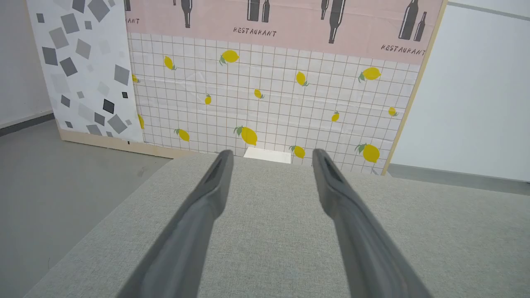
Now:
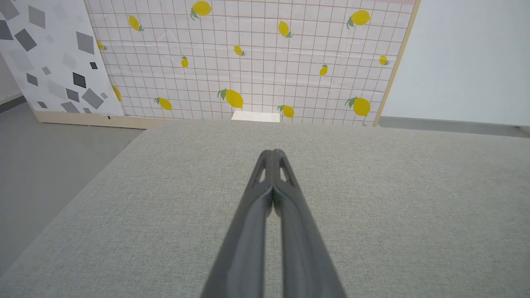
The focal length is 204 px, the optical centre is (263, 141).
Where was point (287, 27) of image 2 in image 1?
[304, 77]
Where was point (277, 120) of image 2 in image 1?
[288, 159]
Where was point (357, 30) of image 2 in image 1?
[368, 84]
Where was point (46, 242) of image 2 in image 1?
[77, 262]
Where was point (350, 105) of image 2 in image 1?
[360, 151]
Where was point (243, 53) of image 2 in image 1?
[262, 96]
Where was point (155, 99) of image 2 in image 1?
[175, 130]
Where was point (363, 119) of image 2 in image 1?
[372, 165]
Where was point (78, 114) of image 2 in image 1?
[100, 136]
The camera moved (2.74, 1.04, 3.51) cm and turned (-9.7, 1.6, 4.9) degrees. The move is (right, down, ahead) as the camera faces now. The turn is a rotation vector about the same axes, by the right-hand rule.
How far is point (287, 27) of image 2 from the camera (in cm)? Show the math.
In image 1: (304, 77)
Lens distortion: small
Corrected for the turn = (304, 77) rotated by (9.7, -1.6, -4.9) degrees = (293, 34)
Shift in y = 34 - 27 = 7 px, too small to triangulate
Depth by eye: about 77.4 cm
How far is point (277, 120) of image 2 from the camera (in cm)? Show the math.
In image 1: (288, 159)
Lens distortion: small
Corrected for the turn = (288, 159) rotated by (9.7, -1.6, -4.9) degrees = (282, 122)
Shift in x = 282 - 277 = 5 px, too small to triangulate
Depth by eye: about 93.4 cm
